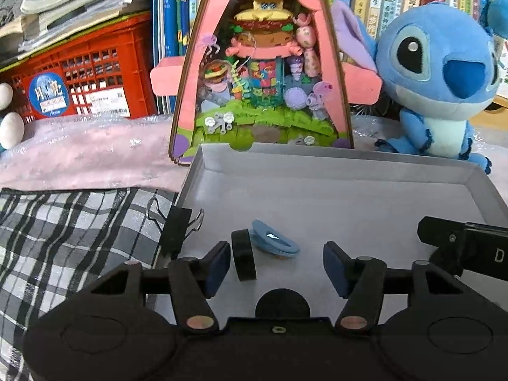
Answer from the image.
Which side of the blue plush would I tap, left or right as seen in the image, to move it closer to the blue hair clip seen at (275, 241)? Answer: right
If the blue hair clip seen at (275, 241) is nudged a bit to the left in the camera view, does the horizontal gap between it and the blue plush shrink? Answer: no
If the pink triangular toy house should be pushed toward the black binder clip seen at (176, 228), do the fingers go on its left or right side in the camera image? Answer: right
